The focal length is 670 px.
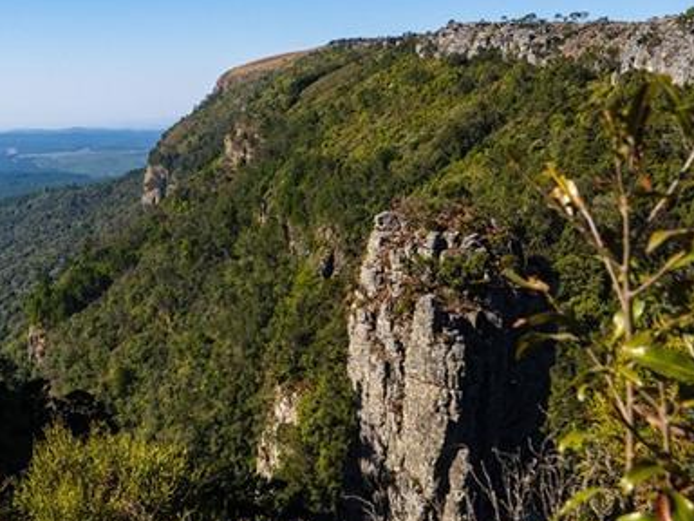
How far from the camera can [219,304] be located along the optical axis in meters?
72.3

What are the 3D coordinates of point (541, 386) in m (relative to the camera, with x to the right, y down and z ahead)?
(10.29, 6.63, 38.33)

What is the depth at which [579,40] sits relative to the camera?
76.3 metres

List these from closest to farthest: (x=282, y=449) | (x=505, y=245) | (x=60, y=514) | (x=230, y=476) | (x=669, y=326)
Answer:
(x=669, y=326)
(x=60, y=514)
(x=230, y=476)
(x=505, y=245)
(x=282, y=449)

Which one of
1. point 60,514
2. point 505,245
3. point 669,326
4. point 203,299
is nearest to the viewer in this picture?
point 669,326

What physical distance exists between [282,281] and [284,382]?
23283 millimetres

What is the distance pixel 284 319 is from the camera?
6230 cm

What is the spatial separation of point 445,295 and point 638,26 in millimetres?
52578

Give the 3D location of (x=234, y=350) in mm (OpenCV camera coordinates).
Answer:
(-10807, 8416, 63974)

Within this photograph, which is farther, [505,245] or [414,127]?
[414,127]

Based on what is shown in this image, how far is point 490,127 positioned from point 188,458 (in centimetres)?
5632

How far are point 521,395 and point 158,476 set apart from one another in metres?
25.0

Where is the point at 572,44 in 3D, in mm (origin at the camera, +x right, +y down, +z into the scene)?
(25001, -24273, 76399)

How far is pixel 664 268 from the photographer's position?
1.89m

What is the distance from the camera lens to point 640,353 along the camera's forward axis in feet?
5.81

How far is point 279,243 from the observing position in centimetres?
7663

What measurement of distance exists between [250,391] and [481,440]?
95.2ft

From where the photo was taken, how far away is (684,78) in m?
55.4

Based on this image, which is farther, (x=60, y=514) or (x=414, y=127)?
(x=414, y=127)

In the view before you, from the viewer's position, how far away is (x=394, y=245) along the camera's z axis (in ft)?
114

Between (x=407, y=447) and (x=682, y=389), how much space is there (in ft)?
108

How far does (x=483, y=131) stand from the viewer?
69.1 meters
